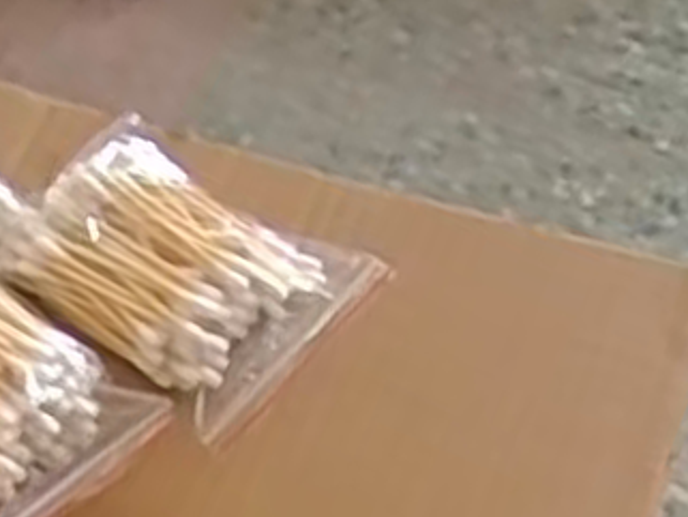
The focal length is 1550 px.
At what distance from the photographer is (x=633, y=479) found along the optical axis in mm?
442

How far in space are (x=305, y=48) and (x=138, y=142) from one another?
75.9 cm

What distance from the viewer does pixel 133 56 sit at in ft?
3.932

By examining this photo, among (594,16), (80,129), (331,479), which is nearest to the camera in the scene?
(331,479)

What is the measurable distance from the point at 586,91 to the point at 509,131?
0.280 ft

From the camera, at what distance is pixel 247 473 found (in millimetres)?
446

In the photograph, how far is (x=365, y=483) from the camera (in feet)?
1.462

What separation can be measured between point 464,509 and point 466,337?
59mm

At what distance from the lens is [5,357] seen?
0.426 meters

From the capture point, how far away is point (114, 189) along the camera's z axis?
0.479m

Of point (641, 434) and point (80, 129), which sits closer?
point (641, 434)

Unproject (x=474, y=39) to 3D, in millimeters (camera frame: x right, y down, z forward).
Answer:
(105, -175, 1244)

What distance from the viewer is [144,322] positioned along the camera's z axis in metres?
0.455

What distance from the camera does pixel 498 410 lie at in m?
0.461

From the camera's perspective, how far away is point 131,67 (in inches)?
47.14

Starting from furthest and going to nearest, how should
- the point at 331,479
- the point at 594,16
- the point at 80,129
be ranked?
the point at 594,16 → the point at 80,129 → the point at 331,479

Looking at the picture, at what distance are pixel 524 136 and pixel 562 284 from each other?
72.1 cm

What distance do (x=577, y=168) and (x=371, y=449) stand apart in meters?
0.758

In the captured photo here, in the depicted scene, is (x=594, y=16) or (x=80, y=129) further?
(x=594, y=16)

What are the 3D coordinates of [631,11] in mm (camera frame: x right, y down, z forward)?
(242, -208, 1315)

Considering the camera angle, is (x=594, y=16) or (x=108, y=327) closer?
(x=108, y=327)

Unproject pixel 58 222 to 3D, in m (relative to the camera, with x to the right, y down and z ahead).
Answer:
(-0.087, -0.011, 0.473)

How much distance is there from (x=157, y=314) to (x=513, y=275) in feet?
0.371
